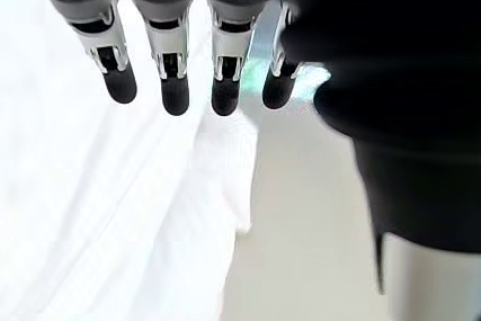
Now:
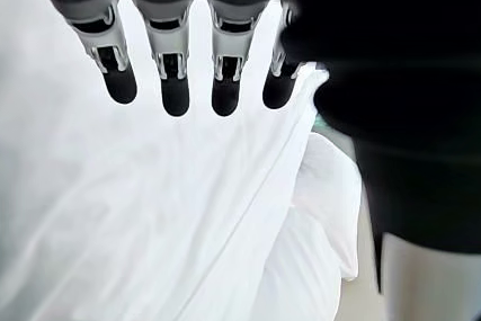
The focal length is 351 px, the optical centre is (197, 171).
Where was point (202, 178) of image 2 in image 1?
[72, 141]
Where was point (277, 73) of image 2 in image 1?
on the gripper
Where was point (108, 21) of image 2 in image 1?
on the gripper
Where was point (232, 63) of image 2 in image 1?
on the gripper
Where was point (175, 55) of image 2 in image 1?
on the gripper
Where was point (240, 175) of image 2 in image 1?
[123, 137]
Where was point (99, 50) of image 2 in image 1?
on the gripper
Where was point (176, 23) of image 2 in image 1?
on the gripper
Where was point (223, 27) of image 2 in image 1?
on the gripper
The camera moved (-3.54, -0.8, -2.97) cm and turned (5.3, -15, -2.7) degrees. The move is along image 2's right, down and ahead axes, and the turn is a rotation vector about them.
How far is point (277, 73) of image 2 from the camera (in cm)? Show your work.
In image 1: it moves with the camera, so can't triangulate
Depth by eye ~ 15.7 cm
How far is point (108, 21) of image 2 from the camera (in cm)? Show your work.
In image 1: it moves with the camera, so can't triangulate
Depth by eye ~ 12.3 cm
